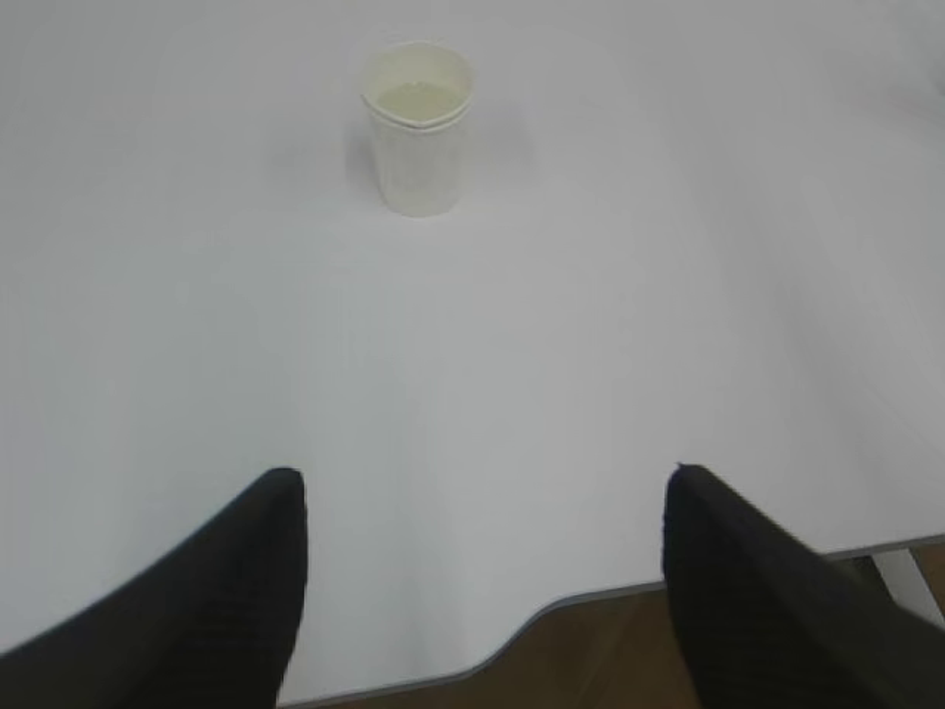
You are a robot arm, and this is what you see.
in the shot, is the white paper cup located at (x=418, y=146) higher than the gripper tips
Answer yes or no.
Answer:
yes
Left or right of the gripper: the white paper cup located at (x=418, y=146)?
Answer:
left
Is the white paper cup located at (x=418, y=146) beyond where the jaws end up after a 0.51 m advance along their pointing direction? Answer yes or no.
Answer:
no
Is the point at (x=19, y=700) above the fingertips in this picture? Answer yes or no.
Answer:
no
